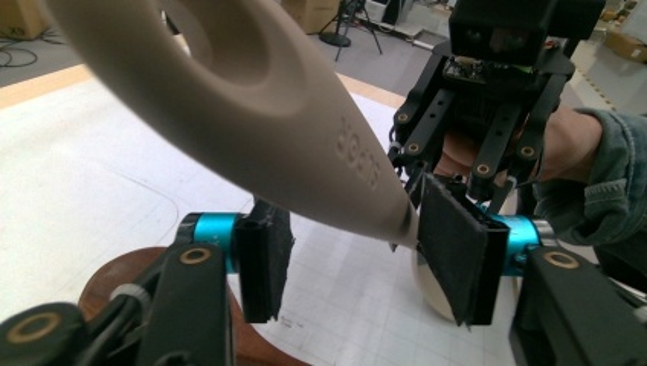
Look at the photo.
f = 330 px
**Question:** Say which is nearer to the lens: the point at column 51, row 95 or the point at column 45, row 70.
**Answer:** the point at column 51, row 95

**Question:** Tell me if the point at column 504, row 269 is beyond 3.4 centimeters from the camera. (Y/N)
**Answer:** Y

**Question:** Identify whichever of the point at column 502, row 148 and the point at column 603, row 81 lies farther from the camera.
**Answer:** the point at column 603, row 81

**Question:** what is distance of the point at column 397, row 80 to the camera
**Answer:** approximately 241.3 centimeters

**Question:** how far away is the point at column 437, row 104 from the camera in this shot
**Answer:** approximately 18.0 centimeters

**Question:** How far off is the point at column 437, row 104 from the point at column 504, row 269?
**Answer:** approximately 12.0 centimeters

